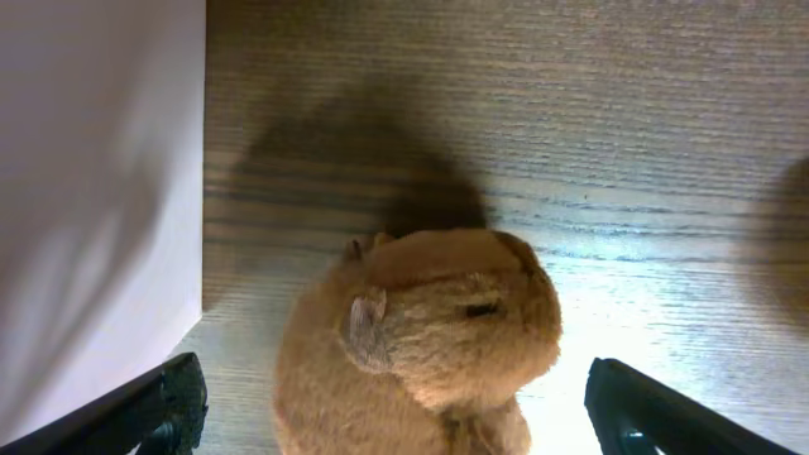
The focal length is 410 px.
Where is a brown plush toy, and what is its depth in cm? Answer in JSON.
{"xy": [422, 334], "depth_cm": 10.5}
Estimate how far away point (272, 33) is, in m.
0.136
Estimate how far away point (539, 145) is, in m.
0.146
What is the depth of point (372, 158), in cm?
15.0
